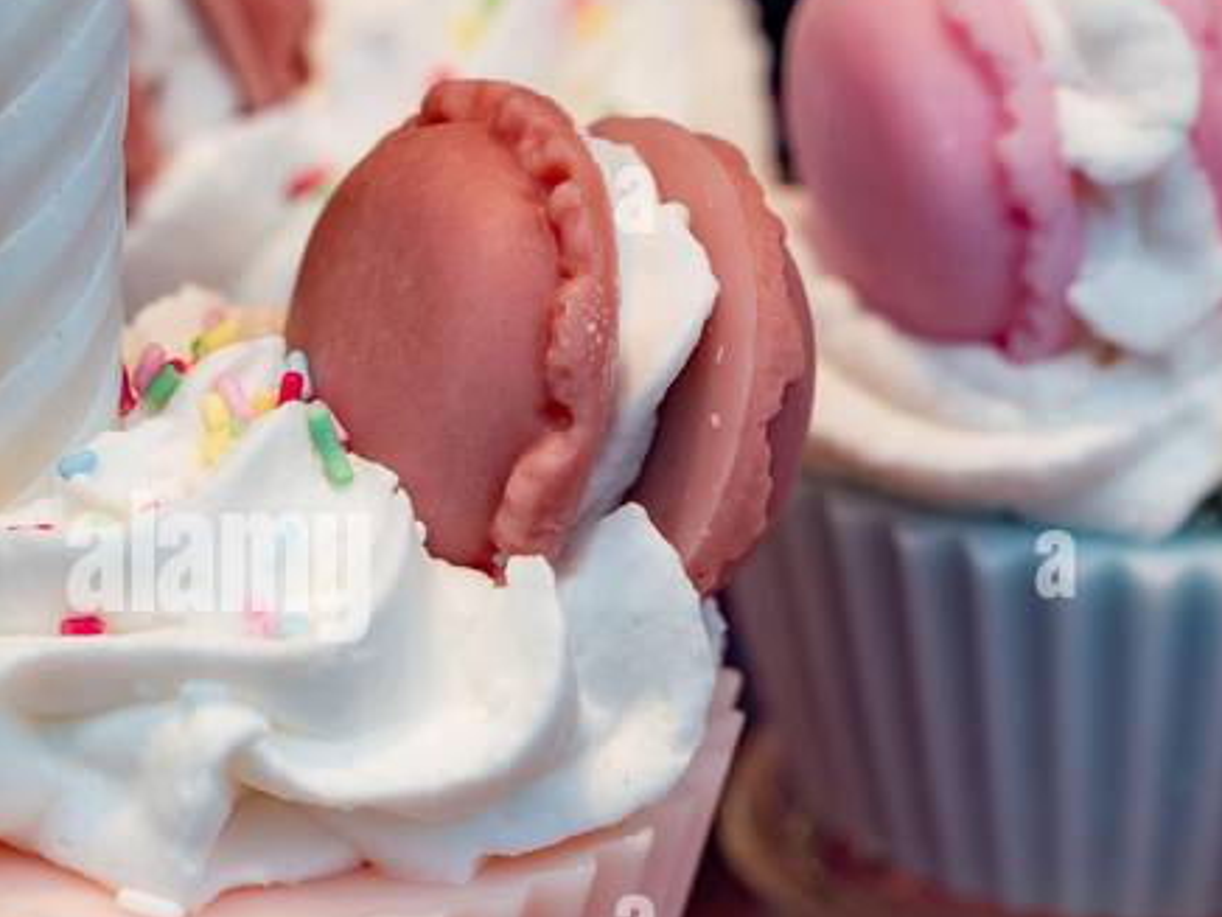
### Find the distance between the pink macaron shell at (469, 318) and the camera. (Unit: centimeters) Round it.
Looks like 47 cm.

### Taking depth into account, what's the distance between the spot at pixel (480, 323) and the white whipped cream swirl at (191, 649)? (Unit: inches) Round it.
I'd say 1 in.

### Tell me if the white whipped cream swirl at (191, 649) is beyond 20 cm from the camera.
yep

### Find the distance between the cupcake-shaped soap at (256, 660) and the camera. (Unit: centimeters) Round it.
The cupcake-shaped soap at (256, 660) sits about 47 cm away.

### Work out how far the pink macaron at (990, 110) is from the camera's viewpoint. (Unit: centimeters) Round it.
The pink macaron at (990, 110) sits about 52 cm away.

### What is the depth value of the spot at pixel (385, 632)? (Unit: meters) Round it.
Approximately 0.47 m.

